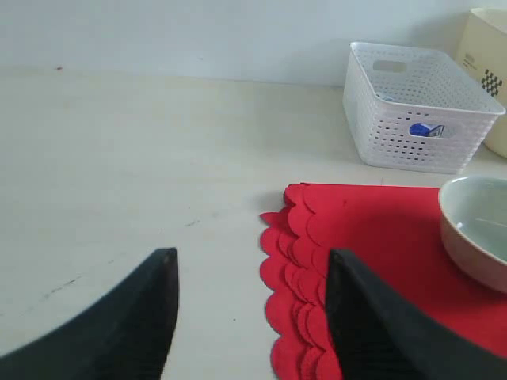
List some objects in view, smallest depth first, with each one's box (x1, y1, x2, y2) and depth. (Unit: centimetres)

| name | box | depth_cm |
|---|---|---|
| red felt placemat | [261, 184, 507, 380] | 38.4 |
| white bowl | [439, 177, 507, 293] | 38.5 |
| white plastic basket | [343, 43, 505, 173] | 42.6 |

